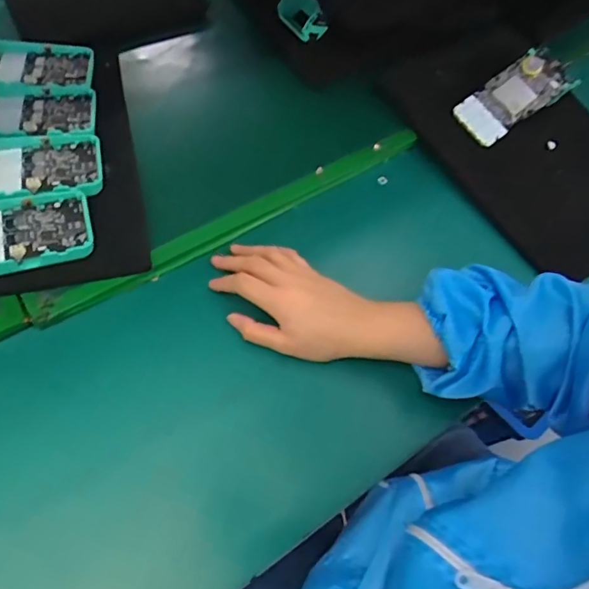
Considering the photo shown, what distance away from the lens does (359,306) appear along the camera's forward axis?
0.457 metres

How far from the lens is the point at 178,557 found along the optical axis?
0.521m

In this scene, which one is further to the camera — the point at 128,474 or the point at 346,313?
the point at 128,474

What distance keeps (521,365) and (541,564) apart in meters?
0.186

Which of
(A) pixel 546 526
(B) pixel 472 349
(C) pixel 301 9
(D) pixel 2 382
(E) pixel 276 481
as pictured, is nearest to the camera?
(A) pixel 546 526

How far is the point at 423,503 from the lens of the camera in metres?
0.440

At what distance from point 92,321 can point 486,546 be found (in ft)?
1.313

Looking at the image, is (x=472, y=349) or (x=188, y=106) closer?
(x=472, y=349)

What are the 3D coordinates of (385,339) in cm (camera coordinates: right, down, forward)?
(8.3, 4.2, 45.1)

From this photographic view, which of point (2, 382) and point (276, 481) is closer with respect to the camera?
point (2, 382)

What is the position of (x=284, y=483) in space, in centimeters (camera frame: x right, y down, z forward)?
(-1.3, 21.2, 54.8)

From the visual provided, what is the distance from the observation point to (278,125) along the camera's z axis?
717 mm

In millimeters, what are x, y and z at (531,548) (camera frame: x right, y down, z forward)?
(135, 145, 290)

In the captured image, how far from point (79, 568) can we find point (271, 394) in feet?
0.862

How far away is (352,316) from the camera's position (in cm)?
45.2

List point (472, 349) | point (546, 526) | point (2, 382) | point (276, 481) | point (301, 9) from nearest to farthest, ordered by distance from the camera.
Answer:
1. point (546, 526)
2. point (472, 349)
3. point (2, 382)
4. point (276, 481)
5. point (301, 9)

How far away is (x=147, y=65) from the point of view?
64.0 cm

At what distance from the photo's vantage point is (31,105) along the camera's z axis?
1.738 ft

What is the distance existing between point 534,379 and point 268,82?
48.2 cm

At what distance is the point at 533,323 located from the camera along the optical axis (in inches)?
16.48

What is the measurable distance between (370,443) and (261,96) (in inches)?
18.79

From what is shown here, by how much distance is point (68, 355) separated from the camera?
0.498m

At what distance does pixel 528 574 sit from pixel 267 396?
1.021ft
